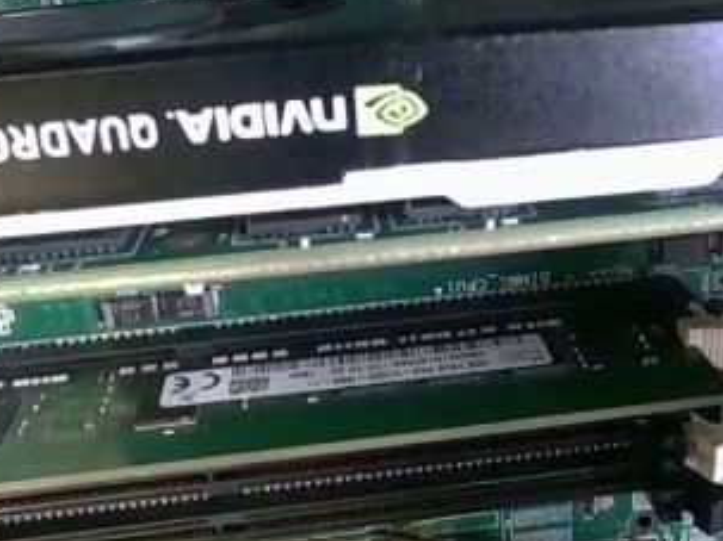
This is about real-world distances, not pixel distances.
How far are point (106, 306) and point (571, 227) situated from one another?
94mm

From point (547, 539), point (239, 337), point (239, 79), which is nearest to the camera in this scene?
point (239, 79)

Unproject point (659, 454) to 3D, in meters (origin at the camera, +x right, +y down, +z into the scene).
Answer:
(0.048, 0.029, 0.147)

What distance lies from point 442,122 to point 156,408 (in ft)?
0.25

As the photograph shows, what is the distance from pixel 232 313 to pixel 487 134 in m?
0.09

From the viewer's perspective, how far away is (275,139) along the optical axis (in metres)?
0.06

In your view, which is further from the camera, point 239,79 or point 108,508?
point 108,508

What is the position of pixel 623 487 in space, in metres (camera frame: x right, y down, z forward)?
(0.044, 0.037, 0.154)

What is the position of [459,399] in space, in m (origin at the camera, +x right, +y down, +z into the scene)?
(0.013, 0.017, 0.122)

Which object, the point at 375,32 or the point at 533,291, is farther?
the point at 533,291

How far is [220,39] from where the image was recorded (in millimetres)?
63

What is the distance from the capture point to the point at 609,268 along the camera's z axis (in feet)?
0.48

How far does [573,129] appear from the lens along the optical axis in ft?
0.21

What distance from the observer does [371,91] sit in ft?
0.20

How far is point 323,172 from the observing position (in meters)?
0.06

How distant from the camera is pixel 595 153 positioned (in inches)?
2.54

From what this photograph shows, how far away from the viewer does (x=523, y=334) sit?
0.441 feet

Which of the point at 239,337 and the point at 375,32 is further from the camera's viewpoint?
the point at 239,337

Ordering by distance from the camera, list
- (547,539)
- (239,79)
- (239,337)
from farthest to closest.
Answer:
(547,539)
(239,337)
(239,79)

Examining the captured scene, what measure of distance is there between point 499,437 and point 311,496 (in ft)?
0.11

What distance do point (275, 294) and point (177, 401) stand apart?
2.5 centimetres

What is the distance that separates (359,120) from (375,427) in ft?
0.21

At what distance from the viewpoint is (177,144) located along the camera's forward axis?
6.3 centimetres
